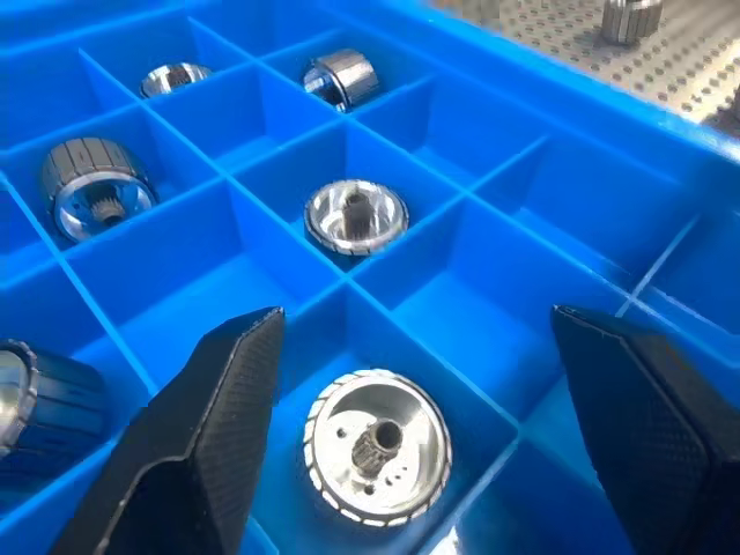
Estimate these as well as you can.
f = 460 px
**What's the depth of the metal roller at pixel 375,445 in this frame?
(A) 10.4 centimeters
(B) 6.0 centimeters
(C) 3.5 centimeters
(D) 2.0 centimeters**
A

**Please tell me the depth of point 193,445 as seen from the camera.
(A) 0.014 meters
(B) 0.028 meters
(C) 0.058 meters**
C

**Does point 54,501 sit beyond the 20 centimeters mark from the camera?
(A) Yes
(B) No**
B

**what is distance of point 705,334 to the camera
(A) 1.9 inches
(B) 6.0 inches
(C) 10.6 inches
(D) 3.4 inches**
B

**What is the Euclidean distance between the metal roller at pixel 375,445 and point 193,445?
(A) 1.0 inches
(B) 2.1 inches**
B

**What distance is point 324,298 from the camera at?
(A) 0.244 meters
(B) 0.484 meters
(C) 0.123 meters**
C

